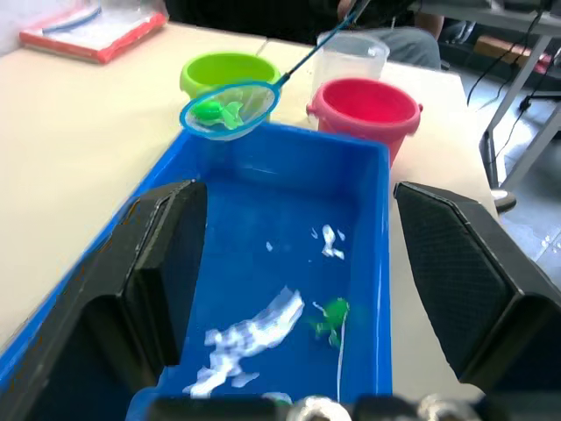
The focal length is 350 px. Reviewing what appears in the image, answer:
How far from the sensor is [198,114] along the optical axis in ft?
0.958

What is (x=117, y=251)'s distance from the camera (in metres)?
0.061

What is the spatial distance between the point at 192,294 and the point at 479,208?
0.219ft

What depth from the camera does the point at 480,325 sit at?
63 millimetres

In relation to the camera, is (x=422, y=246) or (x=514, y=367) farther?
(x=422, y=246)

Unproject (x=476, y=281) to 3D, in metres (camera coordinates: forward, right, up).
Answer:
(0.063, 0.036, -0.013)

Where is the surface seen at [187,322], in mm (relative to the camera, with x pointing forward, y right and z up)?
(76, -21, -25)

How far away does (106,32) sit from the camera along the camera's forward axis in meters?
0.604

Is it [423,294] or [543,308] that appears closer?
[543,308]

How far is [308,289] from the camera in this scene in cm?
27.0

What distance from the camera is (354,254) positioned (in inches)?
11.40

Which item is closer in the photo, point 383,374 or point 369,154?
point 383,374

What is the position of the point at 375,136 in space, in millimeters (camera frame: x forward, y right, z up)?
(316, 87, 68)

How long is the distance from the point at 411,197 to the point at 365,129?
0.239m

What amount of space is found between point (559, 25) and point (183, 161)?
3.672 feet

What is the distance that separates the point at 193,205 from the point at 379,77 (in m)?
0.405

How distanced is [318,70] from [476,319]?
0.429 m

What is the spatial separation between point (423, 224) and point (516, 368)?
3.5 cm

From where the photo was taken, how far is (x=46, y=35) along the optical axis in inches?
23.23

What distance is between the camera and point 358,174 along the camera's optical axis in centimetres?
32.5

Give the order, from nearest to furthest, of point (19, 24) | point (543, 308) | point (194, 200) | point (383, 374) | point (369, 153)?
point (543, 308) < point (194, 200) < point (383, 374) < point (369, 153) < point (19, 24)

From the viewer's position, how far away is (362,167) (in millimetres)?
321

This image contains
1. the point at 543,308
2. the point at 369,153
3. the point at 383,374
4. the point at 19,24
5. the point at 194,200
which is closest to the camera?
the point at 543,308
